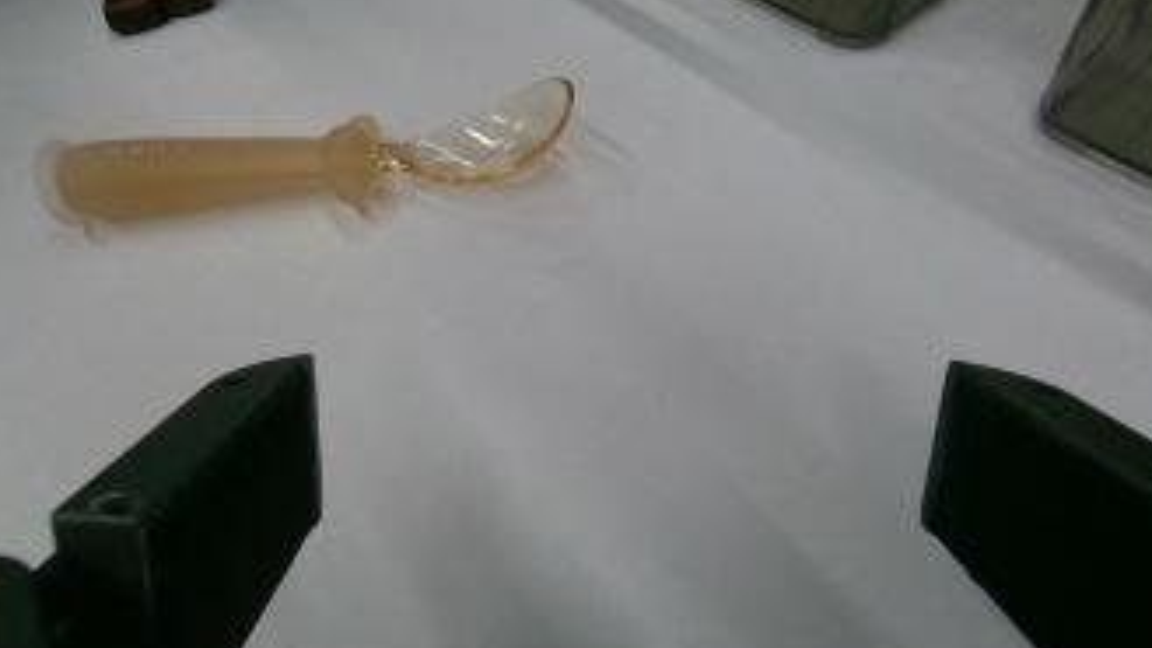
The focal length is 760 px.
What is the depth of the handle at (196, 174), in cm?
18.8
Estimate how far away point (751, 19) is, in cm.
20.6
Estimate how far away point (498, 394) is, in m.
0.15
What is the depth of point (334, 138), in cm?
18.3
